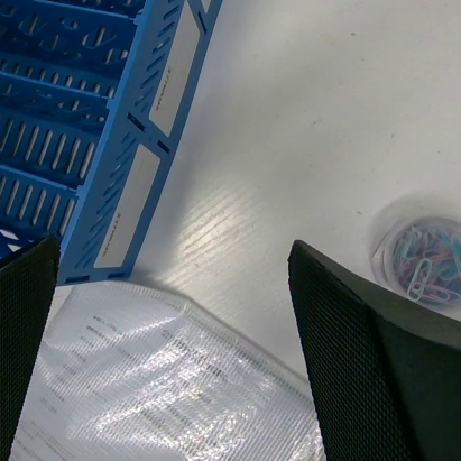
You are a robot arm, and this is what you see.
How far is the blue rack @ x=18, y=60 laterally from where the fingertips are?
15.4cm left
By how much should the gripper move forward to bring its tips level with the blue rack?
26.8cm
